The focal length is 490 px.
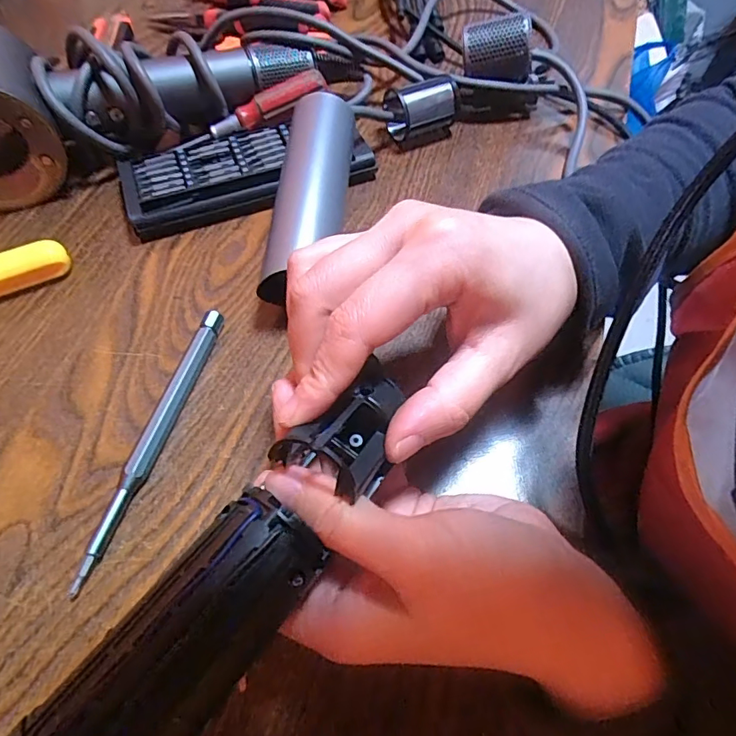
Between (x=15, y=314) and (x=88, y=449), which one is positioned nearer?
(x=88, y=449)

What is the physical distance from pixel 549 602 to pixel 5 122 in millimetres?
351

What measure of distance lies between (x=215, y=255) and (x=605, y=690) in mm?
271

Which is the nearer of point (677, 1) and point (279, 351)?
point (279, 351)

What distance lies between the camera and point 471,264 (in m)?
0.15

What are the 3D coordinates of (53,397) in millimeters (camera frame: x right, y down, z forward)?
(-155, 14, 240)

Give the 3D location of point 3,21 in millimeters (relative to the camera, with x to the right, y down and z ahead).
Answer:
(-357, -339, 475)

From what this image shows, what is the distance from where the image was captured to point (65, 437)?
22.8cm

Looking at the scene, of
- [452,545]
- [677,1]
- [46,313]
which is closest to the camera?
[452,545]

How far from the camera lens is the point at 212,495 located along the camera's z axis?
0.703 ft

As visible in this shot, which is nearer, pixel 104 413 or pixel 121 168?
pixel 104 413

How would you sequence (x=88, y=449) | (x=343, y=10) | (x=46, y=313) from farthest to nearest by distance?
1. (x=343, y=10)
2. (x=46, y=313)
3. (x=88, y=449)

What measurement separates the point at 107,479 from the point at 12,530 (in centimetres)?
4.0

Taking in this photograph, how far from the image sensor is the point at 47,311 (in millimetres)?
266

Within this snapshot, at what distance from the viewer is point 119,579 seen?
19.6cm

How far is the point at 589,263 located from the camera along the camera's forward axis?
183 millimetres

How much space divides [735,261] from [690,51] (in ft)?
4.91

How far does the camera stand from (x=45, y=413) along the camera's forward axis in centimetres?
23.4

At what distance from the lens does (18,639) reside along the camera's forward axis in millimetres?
185

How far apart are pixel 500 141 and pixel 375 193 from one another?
0.344 ft

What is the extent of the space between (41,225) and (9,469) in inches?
6.39

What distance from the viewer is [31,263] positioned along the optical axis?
10.37 inches

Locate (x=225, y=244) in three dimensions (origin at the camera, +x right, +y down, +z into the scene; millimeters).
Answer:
(-86, -75, 294)
